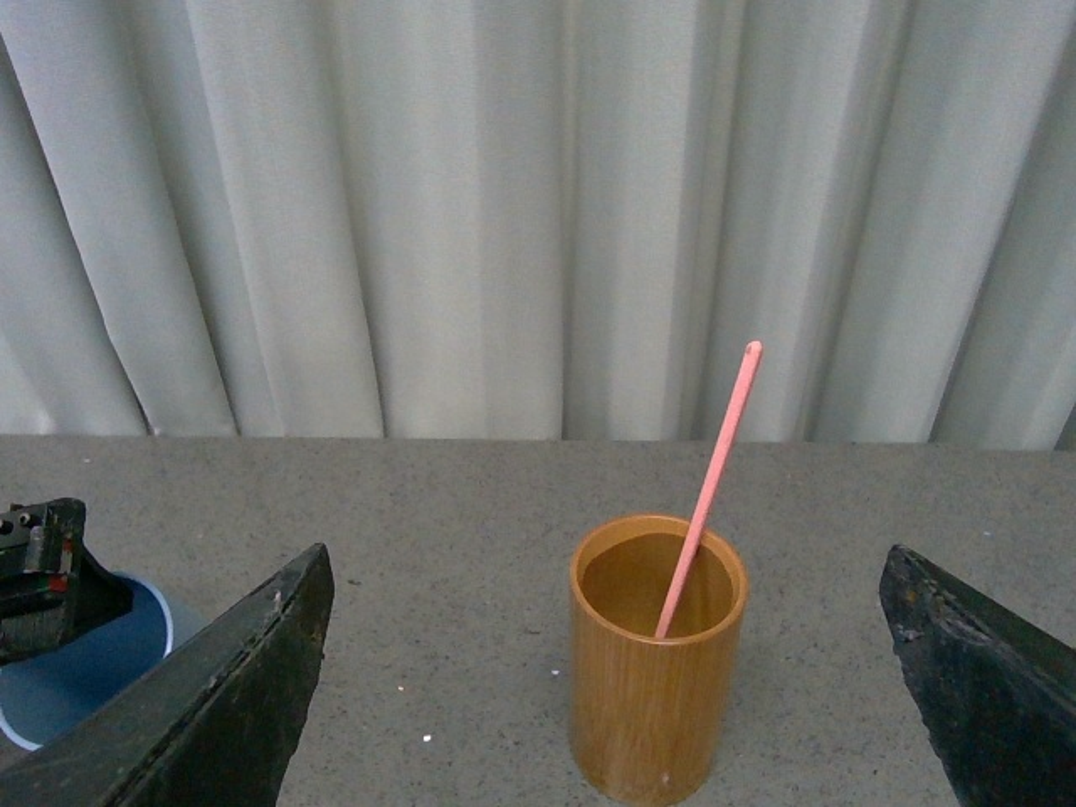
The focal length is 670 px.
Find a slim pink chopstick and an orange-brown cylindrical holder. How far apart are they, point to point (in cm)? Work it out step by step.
Slim pink chopstick: pixel (752, 353), depth ≈ 27.6 cm
Orange-brown cylindrical holder: pixel (648, 696), depth ≈ 29.0 cm
Gap in the image plane ≈ 15.3 cm
Depth gap = 29.0 − 27.6 = 1.4 cm
Straight-line distance = √(gap in the image plane² + depth gap²) = √(15.3² + 1.4²) = 15.4 cm
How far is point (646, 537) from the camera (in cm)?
34.2
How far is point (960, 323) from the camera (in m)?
0.57
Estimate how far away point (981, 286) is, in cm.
56.7
